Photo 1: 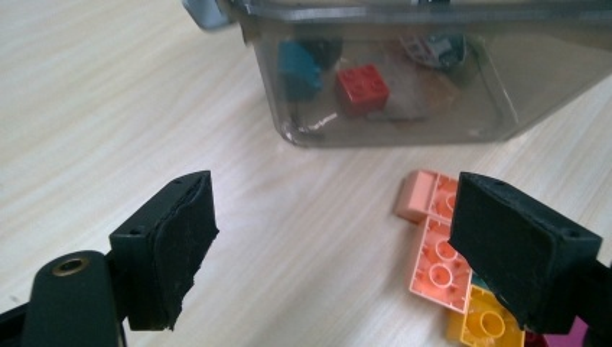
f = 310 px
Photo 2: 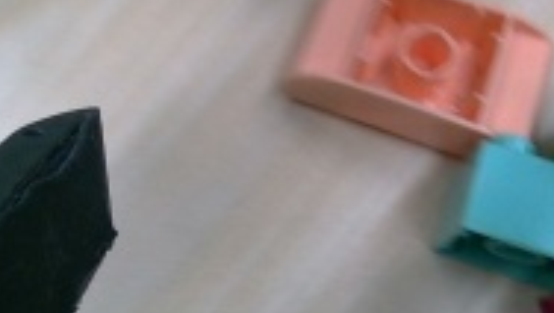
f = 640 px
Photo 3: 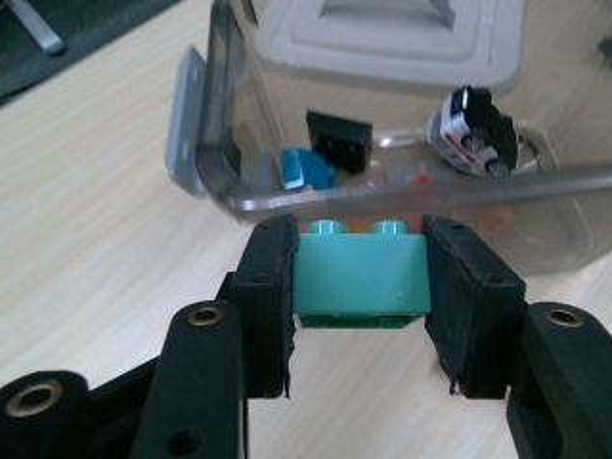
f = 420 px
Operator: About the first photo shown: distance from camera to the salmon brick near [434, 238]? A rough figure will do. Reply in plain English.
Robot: The salmon brick near [434, 238] appears at a camera distance of 192 mm.
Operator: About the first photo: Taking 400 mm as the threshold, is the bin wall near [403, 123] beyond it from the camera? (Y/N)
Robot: N.
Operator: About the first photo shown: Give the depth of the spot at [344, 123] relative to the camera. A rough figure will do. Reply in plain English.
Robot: In camera coordinates, the spot at [344, 123] has a depth of 207 mm.
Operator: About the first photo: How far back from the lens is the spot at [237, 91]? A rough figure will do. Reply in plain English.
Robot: Relative to the camera, the spot at [237, 91] sits at a depth of 266 mm.
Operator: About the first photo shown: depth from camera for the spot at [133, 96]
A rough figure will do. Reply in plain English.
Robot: The camera depth at the spot at [133, 96] is 263 mm.
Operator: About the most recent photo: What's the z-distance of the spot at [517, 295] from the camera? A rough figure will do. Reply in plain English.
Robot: The spot at [517, 295] has a depth from the camera of 70 mm.
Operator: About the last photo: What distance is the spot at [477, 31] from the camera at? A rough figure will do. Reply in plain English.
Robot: The estimated depth of the spot at [477, 31] from the camera is 363 mm.
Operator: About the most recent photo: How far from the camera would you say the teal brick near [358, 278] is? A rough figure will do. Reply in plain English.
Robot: The teal brick near [358, 278] is at a depth of 94 mm.
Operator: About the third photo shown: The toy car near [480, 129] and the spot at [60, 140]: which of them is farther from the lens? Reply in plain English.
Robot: Of the toy car near [480, 129] and the spot at [60, 140], the more distant from the viewpoint is the spot at [60, 140].
